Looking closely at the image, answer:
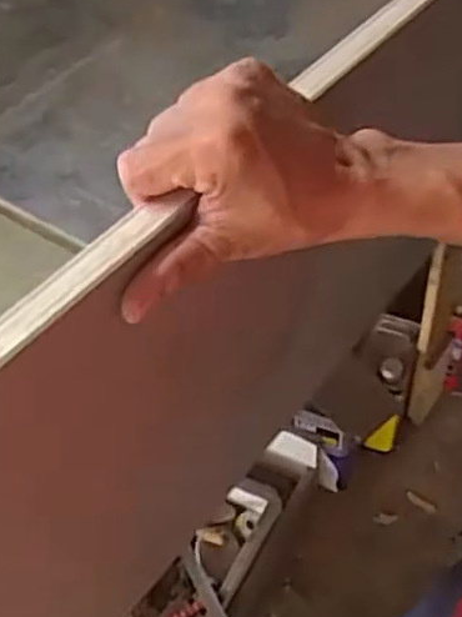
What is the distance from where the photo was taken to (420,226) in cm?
42.9

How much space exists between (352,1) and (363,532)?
898mm

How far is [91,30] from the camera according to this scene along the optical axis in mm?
1188

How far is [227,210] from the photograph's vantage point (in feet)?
1.258

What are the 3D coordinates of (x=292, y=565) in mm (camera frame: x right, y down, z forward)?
(113, 468, 1455)

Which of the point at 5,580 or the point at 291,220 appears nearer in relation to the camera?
the point at 291,220

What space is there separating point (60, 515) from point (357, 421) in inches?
31.54

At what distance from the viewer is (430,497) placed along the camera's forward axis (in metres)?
1.561

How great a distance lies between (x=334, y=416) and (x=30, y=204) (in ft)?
2.256

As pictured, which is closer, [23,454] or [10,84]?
[23,454]

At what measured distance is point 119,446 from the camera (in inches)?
27.93

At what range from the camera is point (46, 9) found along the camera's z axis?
1248 millimetres

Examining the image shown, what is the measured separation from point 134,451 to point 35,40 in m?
0.723

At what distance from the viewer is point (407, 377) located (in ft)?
4.840

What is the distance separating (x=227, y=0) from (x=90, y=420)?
781 millimetres

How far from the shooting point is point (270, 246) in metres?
0.407

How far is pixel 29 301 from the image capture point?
35.5 cm

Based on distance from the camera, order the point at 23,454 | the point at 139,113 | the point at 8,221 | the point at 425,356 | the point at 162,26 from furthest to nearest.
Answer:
1. the point at 425,356
2. the point at 162,26
3. the point at 139,113
4. the point at 8,221
5. the point at 23,454

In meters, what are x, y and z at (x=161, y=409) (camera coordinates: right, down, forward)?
(-0.058, 0.087, 0.703)

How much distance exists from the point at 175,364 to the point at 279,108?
325 mm

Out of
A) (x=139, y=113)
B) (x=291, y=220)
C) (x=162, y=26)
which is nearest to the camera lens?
(x=291, y=220)

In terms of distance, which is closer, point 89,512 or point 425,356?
point 89,512

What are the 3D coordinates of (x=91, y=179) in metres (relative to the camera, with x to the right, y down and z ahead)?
(-0.160, -0.149, 0.988)
